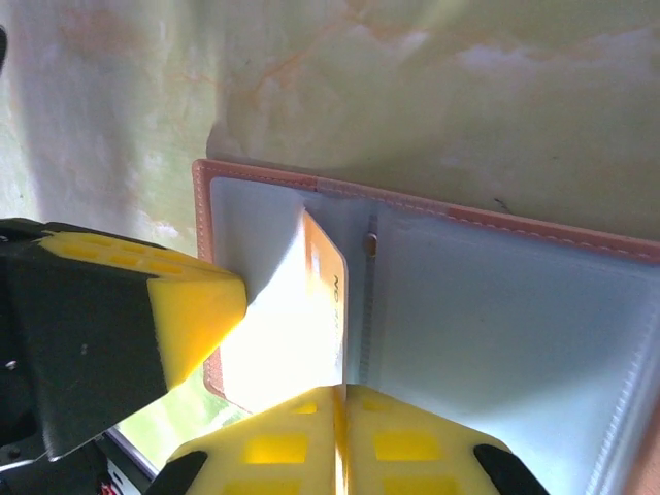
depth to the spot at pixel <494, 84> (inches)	3.4
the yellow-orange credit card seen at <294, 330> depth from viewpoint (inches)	5.5
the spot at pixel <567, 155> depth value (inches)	3.2
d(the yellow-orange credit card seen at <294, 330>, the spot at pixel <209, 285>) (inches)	1.3
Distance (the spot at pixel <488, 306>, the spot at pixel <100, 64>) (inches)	7.7
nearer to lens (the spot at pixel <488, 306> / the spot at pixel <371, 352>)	spot at pixel <488, 306>
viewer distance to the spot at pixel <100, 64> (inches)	7.2
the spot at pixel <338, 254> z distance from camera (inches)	4.1
